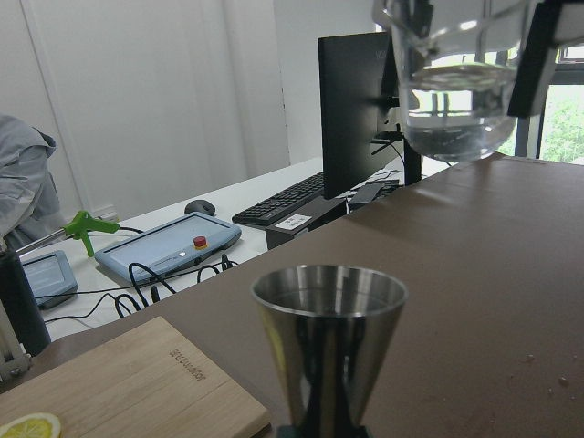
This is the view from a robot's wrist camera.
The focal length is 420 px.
Between the spot at [339, 220] and the spot at [15, 204], which is at greater depth?
=> The spot at [15, 204] is the more distant one.
What's the spatial distance between the spot at [15, 204] and the spot at [155, 47]? No need to be exact.
=> Roughly 65 inches in a straight line.
Next, the distance between the spot at [339, 220] and the spot at [27, 344]. No need to be exact.
=> I get 23 inches.
Hey, which is nearer the camera, the spot at [307, 375] or the spot at [123, 195]?
=> Pretty sure it's the spot at [307, 375].
What is the distance between the camera and the spot at [155, 47]? No need to be exact.
=> It's about 97 inches away.
Determine whether the spot at [27, 344] is positioned farther from the camera than the spot at [206, 391].
=> yes
